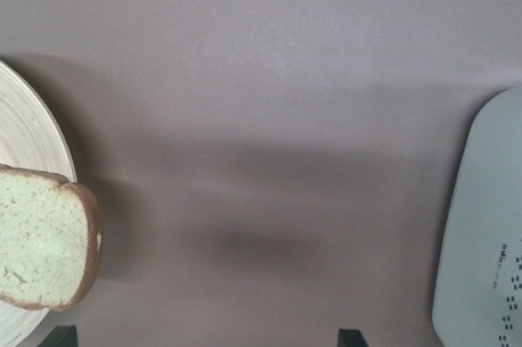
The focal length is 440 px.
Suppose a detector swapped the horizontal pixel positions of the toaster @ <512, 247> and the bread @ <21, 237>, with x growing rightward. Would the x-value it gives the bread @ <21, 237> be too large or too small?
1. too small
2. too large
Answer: 2.
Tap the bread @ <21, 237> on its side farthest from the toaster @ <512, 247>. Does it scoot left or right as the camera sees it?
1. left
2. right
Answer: 2.
